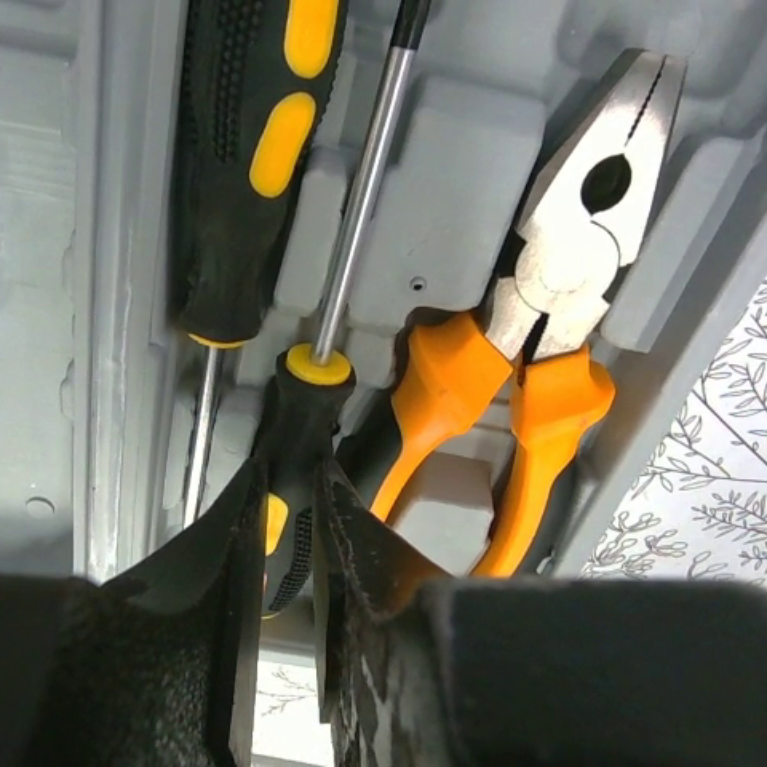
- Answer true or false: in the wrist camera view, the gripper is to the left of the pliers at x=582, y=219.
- true
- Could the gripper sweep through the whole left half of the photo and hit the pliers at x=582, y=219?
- no
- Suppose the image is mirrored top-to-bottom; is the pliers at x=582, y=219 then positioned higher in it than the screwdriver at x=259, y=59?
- yes
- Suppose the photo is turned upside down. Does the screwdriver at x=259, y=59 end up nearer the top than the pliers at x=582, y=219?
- no
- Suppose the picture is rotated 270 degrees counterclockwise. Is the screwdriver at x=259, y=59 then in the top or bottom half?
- top
